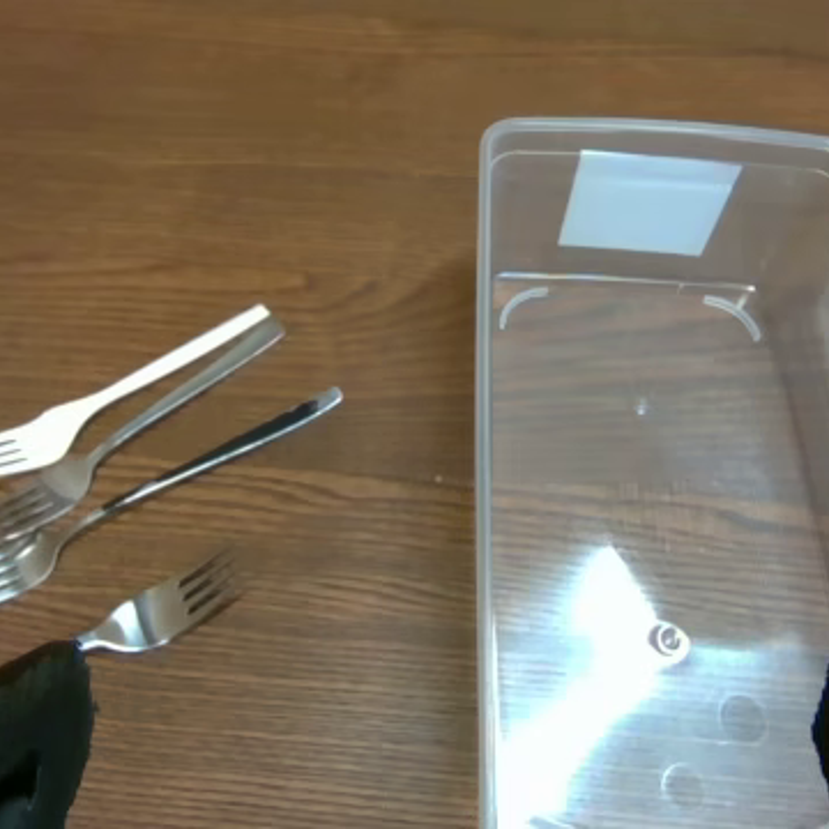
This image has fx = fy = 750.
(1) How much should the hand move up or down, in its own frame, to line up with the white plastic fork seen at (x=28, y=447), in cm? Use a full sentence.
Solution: For the arm to point straight at the white plastic fork seen at (x=28, y=447), its up/down shift in the tool frame is 9.6 cm down.
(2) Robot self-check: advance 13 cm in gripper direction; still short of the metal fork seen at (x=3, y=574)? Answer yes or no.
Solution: yes
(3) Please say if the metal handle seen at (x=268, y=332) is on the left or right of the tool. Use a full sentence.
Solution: The side of the gripper that the metal handle seen at (x=268, y=332) is on is the left.
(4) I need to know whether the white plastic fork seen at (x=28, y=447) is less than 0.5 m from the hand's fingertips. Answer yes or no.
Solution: yes
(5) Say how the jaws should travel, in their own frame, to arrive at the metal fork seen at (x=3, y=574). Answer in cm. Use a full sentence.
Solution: Using the gripper's own axes, the move from the fingertips to the metal fork seen at (x=3, y=574) is 19.9 cm left, 13.2 cm down and 19.0 cm forward.
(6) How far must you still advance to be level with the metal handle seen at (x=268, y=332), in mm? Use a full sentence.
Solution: The axial distance from the jaws to the metal handle seen at (x=268, y=332) is 306 mm.
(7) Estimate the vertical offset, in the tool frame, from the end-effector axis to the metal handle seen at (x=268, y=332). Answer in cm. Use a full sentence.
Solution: In the end effector's frame, the vertical correction needed to align with the metal handle seen at (x=268, y=332) is 6.3 cm down.
